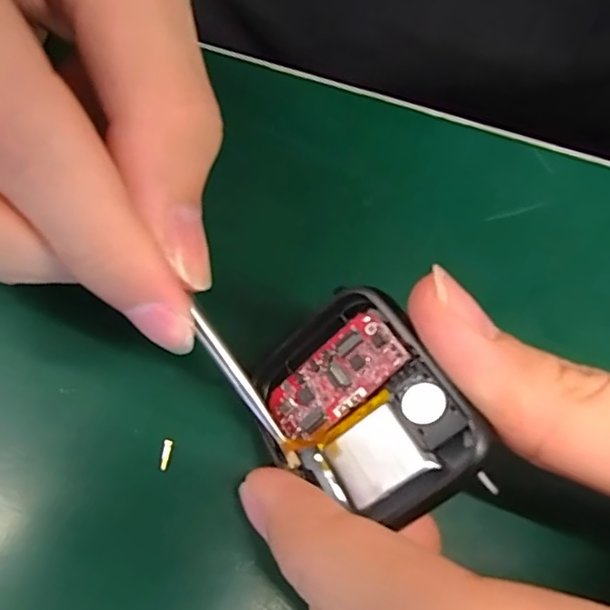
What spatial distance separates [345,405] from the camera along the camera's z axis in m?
0.109

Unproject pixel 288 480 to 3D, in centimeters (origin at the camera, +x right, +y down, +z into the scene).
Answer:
(-0.3, 3.1, 9.5)

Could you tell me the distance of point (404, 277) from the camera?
0.145 meters

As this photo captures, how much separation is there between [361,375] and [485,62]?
20.7 centimetres

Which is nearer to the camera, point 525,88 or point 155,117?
point 155,117

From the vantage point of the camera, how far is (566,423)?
8.8 centimetres

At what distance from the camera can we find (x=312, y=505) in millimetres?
88

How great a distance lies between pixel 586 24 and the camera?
0.243 m

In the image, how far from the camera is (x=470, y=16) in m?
0.265

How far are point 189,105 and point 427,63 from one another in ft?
0.668

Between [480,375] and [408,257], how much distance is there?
6.0cm

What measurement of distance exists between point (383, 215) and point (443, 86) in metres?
0.150

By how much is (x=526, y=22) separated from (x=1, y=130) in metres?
0.237

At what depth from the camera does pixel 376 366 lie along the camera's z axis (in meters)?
0.108

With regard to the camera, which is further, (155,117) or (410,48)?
(410,48)

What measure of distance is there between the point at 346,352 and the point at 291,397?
0.015 metres

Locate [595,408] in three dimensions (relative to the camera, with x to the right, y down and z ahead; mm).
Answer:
(43, 16, 89)

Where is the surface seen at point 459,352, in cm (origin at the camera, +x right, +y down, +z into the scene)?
(2.4, 0.8, 9.3)

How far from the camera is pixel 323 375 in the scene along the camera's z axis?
0.113 metres

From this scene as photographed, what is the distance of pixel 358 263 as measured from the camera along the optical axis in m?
0.148
